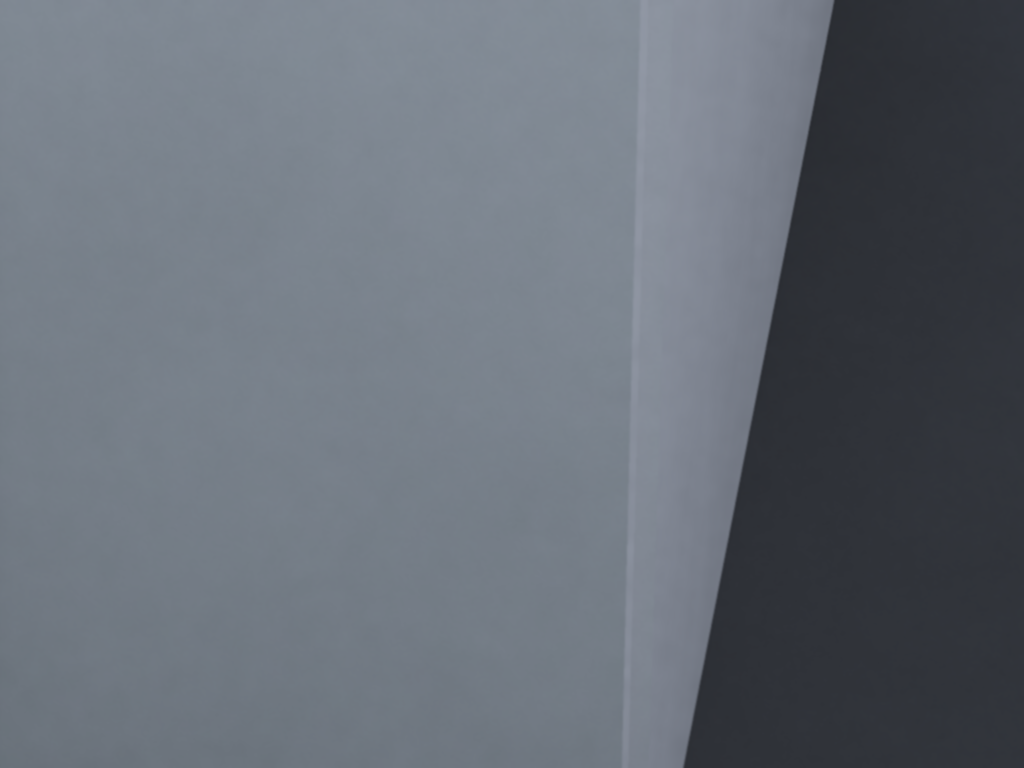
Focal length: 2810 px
In this image, which is closer: the spot at (633,2) or the spot at (250,621)? Reply in plain English.
That would be the spot at (633,2).
I need the actual distance from the spot at (1001,146) to the spot at (633,2), not the on-screen one. Report lengths in centimeters. No need to be exact. Reply in plain English.
Close to 37 centimeters.
Tell me which of the spot at (337,667) and the spot at (263,105) sits nearer to the lens. Reply in plain English.
It looks like the spot at (263,105) is nearer.
how much further back is the spot at (1001,146) compared to the spot at (213,233)
Report lengths in centimeters. No need to be exact. Reply in plain English.
Something like 31 centimeters.
Checking: how far is the spot at (337,667) from the spot at (98,337)? Report lengths in centimeters. No need to be exact. Reply in plain English.
Around 7 centimeters.
What's the 3D distance the spot at (250,621) to the spot at (213,233)? Report lengths in centimeters. No need to be exact. Reply in plain English.
The distance is about 8 centimeters.
